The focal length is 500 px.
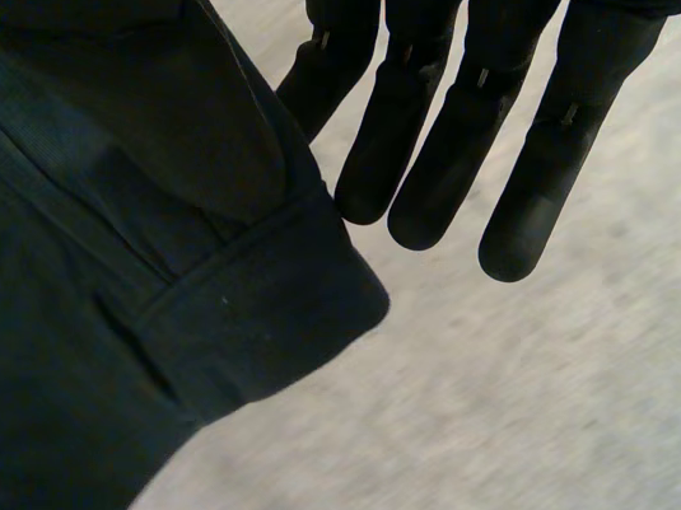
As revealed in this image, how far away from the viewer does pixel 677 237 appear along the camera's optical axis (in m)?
0.57

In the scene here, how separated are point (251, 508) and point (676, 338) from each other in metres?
0.51

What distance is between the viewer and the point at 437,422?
1.776 ft

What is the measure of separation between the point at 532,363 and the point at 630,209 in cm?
21.4

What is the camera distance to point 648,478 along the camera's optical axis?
1.730ft

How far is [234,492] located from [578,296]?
1.436ft

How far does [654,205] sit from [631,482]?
31.3cm

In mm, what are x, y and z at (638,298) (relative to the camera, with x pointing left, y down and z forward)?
(-338, 49, 556)

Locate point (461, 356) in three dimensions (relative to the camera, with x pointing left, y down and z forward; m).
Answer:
(-0.134, 0.113, 0.551)

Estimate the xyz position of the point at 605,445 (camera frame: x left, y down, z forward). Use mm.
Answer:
(-290, 209, 533)

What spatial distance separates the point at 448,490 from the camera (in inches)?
20.90

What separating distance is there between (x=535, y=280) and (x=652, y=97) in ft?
0.88

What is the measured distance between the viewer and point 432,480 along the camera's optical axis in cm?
53.3

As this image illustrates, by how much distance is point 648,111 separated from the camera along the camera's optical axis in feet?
1.93

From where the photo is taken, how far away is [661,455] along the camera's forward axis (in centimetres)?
53.0

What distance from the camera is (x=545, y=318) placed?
555 millimetres

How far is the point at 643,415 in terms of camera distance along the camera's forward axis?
1.763ft

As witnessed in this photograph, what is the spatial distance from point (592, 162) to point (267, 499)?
0.53 meters
